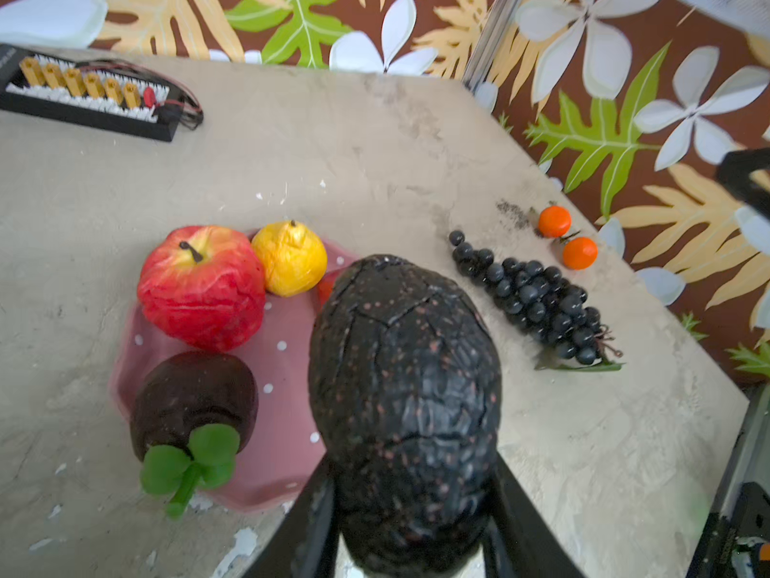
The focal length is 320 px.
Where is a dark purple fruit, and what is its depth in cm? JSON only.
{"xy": [193, 396], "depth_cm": 15.9}
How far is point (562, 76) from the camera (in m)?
0.597
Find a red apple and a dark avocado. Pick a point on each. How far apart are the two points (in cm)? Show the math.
Red apple: at (200, 287), depth ≈ 18.2 cm
Dark avocado: at (403, 401), depth ≈ 6.9 cm
Gap across the image ≈ 11.9 cm
Depth gap = 18.2 − 6.9 = 11.3 cm
Distance = √(gap across the image² + depth gap²) = √(11.9² + 11.3²) = 16.4 cm
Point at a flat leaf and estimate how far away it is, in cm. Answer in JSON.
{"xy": [587, 366], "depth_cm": 31.9}
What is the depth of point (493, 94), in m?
0.723
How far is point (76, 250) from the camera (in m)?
0.240
